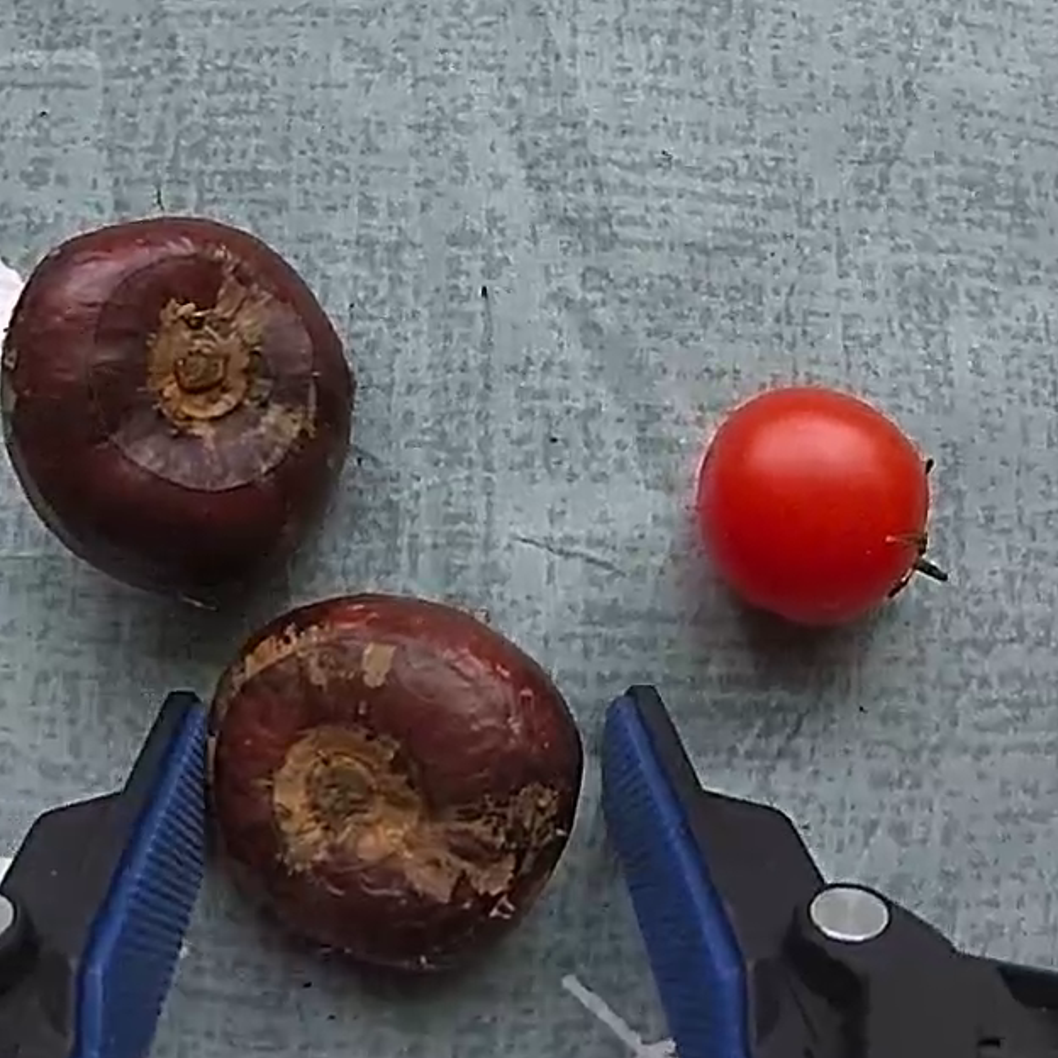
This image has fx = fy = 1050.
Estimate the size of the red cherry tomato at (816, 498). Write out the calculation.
Actual size ≈ 2.6 cm
Edge pixels: (762, 608), (864, 404)
Size in the image = sqrt((864 - 762)^2 + (608 - 404)^2) = 228 px
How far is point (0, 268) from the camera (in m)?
0.140
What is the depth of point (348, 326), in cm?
13.6
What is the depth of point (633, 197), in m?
0.137
